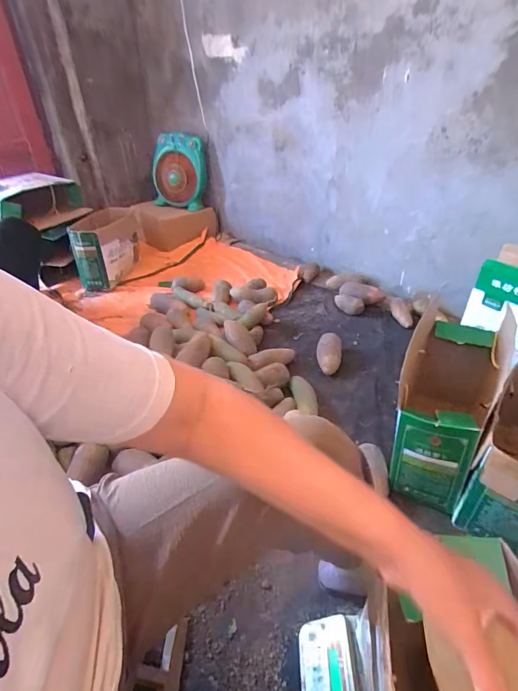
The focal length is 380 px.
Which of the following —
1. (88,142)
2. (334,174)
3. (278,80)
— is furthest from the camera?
(88,142)

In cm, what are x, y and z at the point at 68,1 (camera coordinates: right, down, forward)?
(-66.5, -119.8, 131.9)

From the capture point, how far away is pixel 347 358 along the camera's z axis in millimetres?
1250

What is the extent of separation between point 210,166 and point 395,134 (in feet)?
2.840

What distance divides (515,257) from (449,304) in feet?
1.196

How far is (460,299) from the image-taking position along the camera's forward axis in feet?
4.446

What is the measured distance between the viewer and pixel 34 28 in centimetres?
141.4

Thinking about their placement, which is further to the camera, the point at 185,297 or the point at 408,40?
the point at 185,297

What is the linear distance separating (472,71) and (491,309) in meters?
0.638

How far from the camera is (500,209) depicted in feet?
3.754

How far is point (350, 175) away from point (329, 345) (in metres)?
0.717

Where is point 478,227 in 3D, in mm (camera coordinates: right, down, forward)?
(702, -376, 1209)

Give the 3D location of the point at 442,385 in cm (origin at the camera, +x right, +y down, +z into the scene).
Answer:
(45.9, 10.1, 94.4)

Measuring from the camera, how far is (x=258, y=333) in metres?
1.322

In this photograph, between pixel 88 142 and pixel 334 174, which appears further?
pixel 88 142

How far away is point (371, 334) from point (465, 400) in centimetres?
45.7

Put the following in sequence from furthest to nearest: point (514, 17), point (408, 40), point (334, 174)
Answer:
point (334, 174)
point (408, 40)
point (514, 17)

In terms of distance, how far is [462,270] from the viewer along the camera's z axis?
1.304 meters

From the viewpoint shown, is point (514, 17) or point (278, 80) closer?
point (514, 17)

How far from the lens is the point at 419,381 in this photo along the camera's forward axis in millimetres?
954

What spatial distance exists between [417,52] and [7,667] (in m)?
1.470

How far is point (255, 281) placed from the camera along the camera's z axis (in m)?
1.565

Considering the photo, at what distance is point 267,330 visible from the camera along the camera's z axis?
134.9 centimetres
